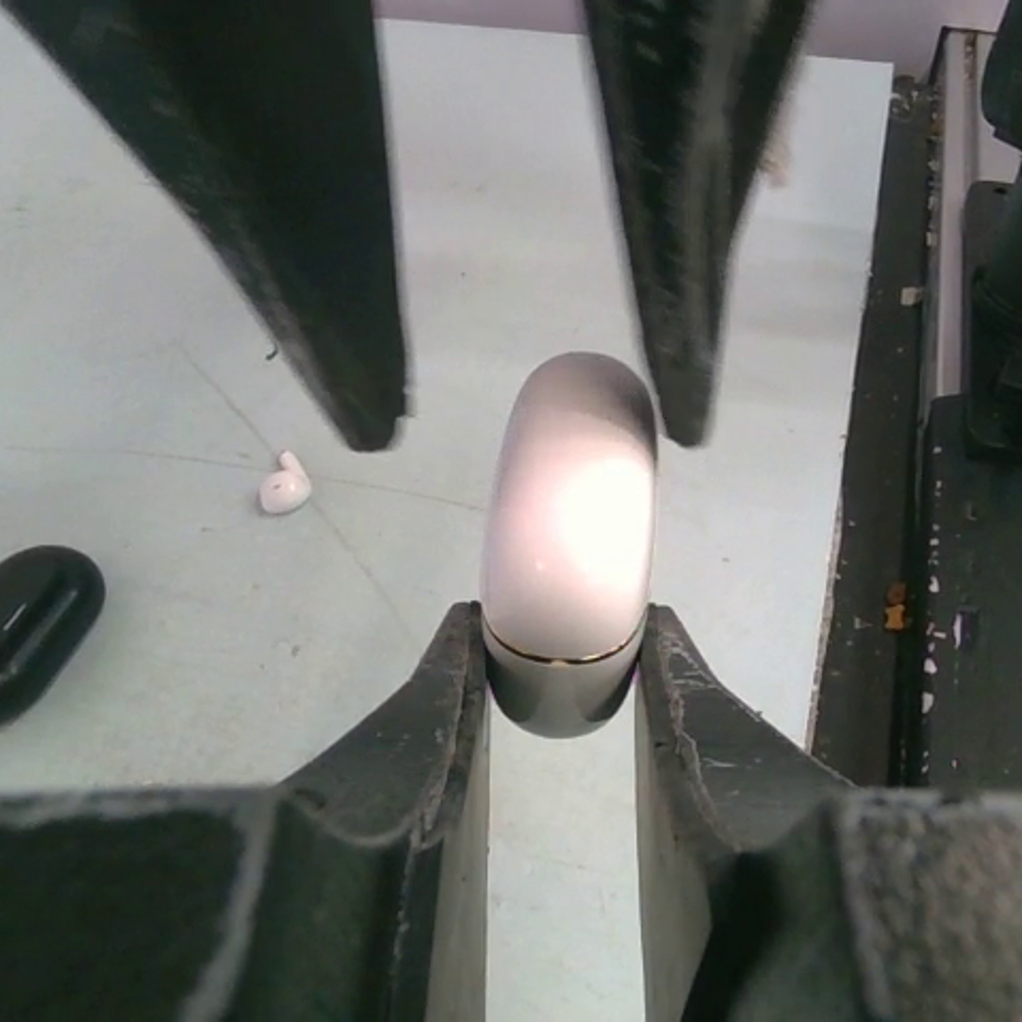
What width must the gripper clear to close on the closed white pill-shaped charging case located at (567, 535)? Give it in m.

0.021

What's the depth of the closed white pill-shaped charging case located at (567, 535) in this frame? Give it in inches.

4.5

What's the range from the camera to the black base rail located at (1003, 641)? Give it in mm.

296

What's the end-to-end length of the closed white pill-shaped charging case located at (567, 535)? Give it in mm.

54

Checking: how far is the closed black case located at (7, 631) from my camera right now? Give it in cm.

28.5

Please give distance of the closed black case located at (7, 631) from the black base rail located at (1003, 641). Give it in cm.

31.7

